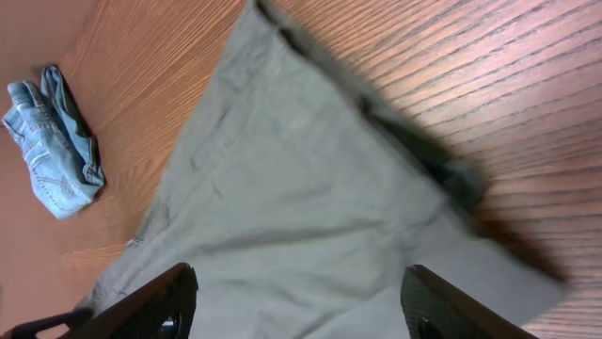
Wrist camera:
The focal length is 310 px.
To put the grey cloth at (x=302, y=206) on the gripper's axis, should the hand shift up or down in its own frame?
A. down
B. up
A
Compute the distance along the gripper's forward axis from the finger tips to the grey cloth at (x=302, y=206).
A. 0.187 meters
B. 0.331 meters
A
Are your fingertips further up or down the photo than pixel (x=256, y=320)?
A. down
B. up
B
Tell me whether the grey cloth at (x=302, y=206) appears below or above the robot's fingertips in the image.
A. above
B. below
A
